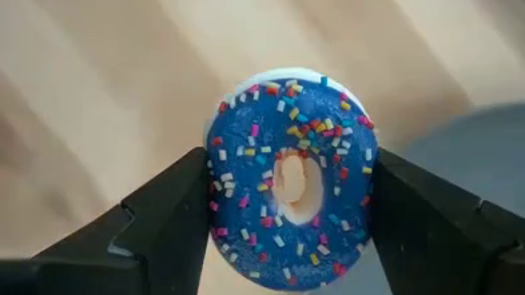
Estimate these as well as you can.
in this photo, which way does the grey plate at 513,151 have to slide to end up at the blue sprinkled donut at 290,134: right or left?

Left.

Is the 0.9 inches finger gap too small to fit the blue sprinkled donut? Reply YES or NO.

YES.

When the blue sprinkled donut is the comparison point, does the grey plate at 513,151 sit closer to the camera or farther from it?

Farther.

